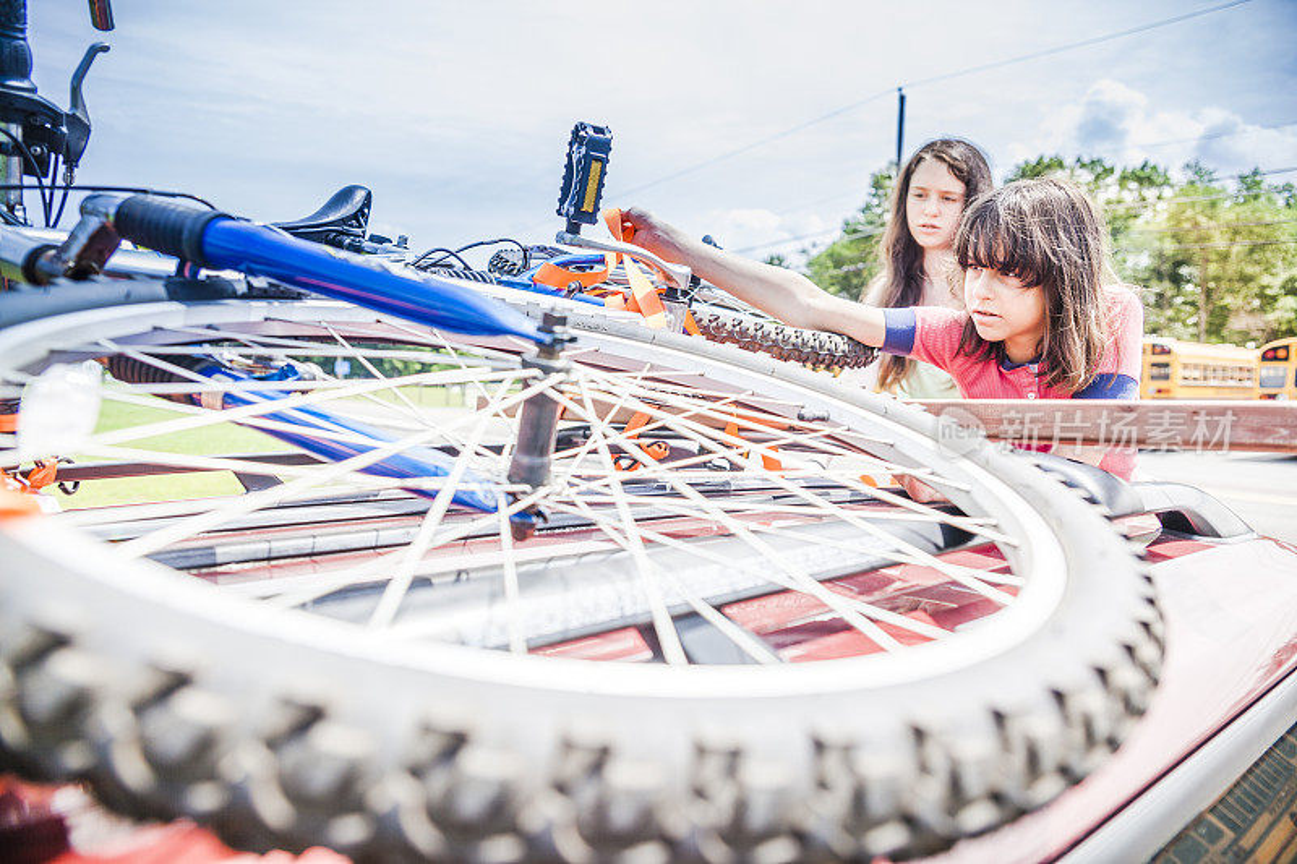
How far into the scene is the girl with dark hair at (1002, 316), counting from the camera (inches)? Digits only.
39.6
